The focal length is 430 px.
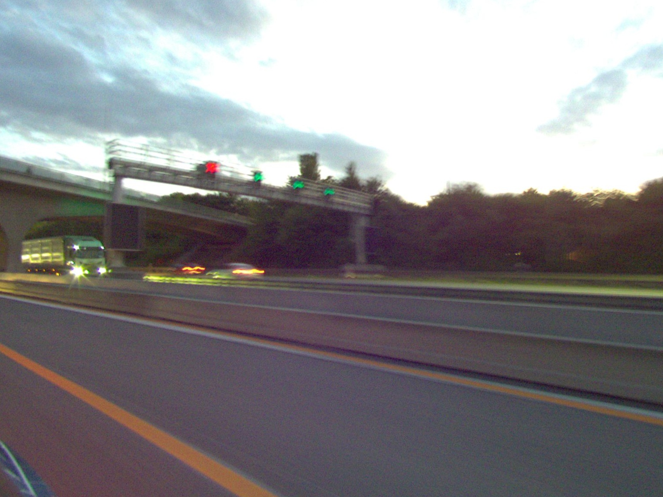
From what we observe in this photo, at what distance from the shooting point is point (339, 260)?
43.6 meters

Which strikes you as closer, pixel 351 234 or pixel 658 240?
pixel 658 240

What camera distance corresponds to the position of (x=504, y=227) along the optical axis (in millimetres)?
33809

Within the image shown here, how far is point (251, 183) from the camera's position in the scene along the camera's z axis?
1204 inches

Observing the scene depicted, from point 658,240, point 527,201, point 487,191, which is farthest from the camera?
point 487,191

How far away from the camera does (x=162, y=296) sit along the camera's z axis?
35.6 feet

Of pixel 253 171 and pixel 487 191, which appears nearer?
pixel 253 171

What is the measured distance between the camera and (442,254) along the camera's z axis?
36.2m

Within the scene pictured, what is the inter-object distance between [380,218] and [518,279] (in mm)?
15891

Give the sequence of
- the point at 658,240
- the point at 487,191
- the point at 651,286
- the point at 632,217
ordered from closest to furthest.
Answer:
the point at 651,286 → the point at 658,240 → the point at 632,217 → the point at 487,191

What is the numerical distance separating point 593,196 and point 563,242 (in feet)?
16.0

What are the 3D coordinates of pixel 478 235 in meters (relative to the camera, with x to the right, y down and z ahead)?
(12.03, -1.04, 34.49)

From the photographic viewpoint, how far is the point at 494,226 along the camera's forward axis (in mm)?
33476

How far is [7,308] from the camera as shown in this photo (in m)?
14.3

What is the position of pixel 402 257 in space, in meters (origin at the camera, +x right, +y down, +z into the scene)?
(6.56, 0.82, 39.20)

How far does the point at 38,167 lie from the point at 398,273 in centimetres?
2790

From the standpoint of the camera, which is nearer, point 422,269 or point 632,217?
point 632,217

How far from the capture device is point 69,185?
35.7 metres

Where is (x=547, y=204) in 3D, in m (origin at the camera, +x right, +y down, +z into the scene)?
(17.44, -3.41, 33.69)

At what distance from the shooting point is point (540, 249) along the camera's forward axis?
30.0 m

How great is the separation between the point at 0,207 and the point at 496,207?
3769cm

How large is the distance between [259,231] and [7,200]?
2388 centimetres

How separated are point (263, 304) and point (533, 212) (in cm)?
2869
